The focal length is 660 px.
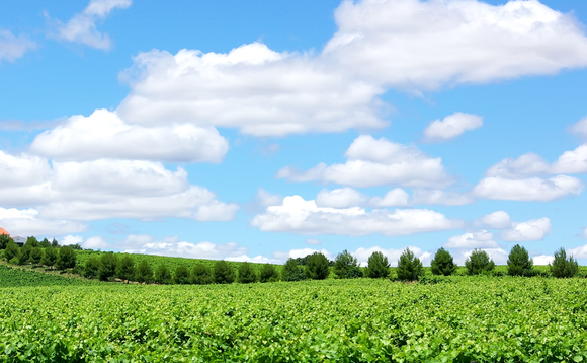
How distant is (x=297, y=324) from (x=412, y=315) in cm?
501

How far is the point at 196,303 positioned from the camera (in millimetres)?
22104

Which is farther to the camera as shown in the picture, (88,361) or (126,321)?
(126,321)

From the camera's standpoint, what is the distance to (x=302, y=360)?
8273mm

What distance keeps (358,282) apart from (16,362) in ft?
158

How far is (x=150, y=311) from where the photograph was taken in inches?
706

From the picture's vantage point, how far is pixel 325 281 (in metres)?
58.4

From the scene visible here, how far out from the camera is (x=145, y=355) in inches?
334

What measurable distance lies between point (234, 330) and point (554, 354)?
606 cm

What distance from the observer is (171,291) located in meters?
41.8

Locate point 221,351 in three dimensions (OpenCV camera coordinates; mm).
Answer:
(-1154, 2697, 10309)

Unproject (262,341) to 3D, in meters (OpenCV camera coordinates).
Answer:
(-0.47, 2.37, 9.70)

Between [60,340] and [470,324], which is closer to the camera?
[60,340]

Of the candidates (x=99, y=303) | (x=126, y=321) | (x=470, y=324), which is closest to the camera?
(x=470, y=324)

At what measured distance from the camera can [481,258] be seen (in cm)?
7541

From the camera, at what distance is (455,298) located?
27926 millimetres

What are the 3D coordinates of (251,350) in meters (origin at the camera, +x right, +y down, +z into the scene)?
(-0.54, 2.16, 8.33)

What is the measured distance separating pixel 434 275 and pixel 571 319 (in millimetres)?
55419

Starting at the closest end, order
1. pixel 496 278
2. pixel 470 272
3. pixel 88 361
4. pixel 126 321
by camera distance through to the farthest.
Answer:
pixel 88 361 → pixel 126 321 → pixel 496 278 → pixel 470 272

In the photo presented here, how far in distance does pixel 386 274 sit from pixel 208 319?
61.1m

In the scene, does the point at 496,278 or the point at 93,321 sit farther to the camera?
the point at 496,278

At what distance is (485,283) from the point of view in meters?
44.6

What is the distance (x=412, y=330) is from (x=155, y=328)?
16.1 feet
